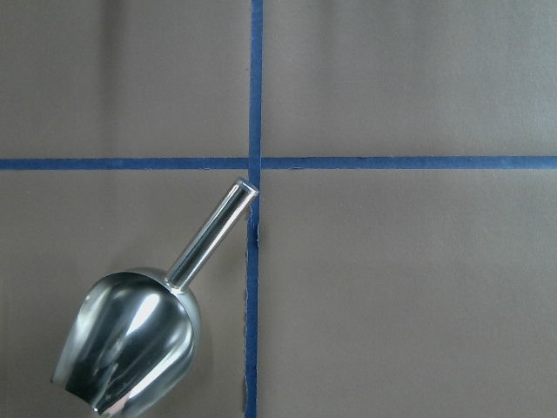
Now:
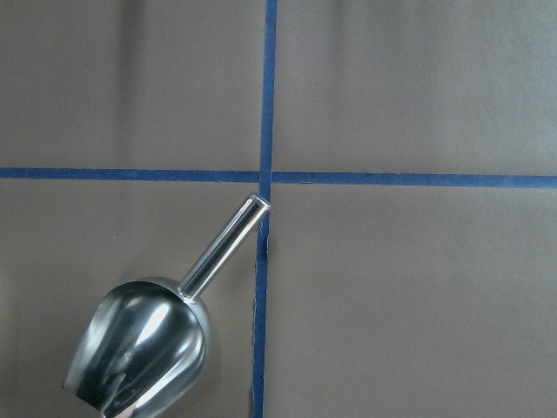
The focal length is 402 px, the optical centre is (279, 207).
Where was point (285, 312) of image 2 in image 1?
[278, 301]
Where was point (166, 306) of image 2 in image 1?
[155, 296]
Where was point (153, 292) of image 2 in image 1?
[140, 283]
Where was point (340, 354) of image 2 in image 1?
[334, 343]
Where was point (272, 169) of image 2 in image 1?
[262, 155]
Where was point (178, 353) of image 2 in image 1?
[169, 343]
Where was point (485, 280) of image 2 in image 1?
[482, 265]
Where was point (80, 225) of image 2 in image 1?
[66, 216]
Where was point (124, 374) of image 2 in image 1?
[115, 365]
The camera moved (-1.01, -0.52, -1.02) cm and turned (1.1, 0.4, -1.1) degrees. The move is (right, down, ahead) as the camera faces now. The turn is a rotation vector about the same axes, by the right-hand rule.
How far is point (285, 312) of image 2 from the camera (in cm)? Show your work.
Match in image 1: (278, 301)
Lens distortion: small
With the camera's turn undone = (278, 301) rotated by (-1.1, -0.4, 1.1) degrees = (273, 309)
Shift in x = 273 - 285 = -12 px
Pixels from centre = 273 - 279 = -6 px
Depth = (focal length * move right - pixels from centre * move ahead) / shift = (402 * (-1.01) - (-6) * (-1.02)) / (-12) = (-406.02 - 6.12) / (-12) = -412.14 / (-12) = 34.3 cm
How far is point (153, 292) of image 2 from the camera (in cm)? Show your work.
Match in image 1: (140, 283)
Lens distortion: small
With the camera's turn undone = (140, 283) rotated by (-1.1, -0.4, 1.1) degrees = (135, 288)
Shift in x = 135 - 153 = -18 px
Pixels from centre = 135 - 279 = -144 px
Depth = (focal length * move right - pixels from centre * move ahead) / shift = (402 * (-1.01) - (-144) * (-1.02)) / (-18) = (-406.02 - 146.88) / (-18) = -552.9 / (-18) = 30.7 cm
